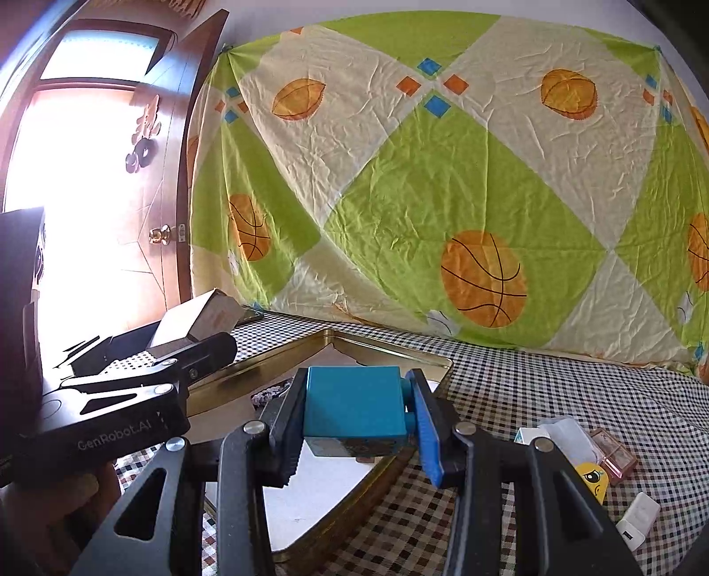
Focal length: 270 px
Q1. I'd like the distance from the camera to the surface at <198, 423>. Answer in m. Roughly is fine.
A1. About 0.22 m

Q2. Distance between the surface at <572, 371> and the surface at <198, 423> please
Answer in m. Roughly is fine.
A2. About 0.54 m

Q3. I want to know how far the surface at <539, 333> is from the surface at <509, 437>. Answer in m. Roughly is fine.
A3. About 0.24 m

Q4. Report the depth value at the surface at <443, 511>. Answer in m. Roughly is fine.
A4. About 0.15 m

